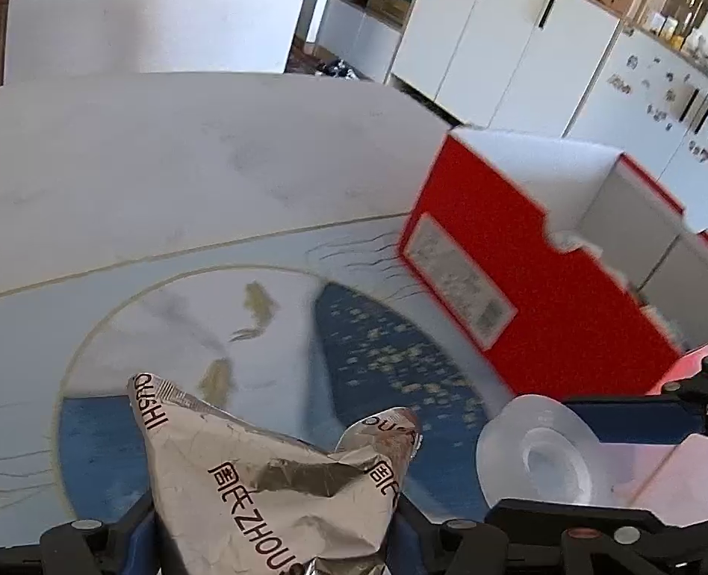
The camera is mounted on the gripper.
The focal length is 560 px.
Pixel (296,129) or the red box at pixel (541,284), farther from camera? pixel (296,129)
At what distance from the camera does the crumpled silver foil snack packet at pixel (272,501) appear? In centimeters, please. 11.3
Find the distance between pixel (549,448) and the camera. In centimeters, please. 20.5
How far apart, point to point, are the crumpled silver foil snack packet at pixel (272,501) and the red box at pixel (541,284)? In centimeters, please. 25.5
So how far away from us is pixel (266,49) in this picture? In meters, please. 1.344
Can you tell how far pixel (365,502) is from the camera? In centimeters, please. 11.7
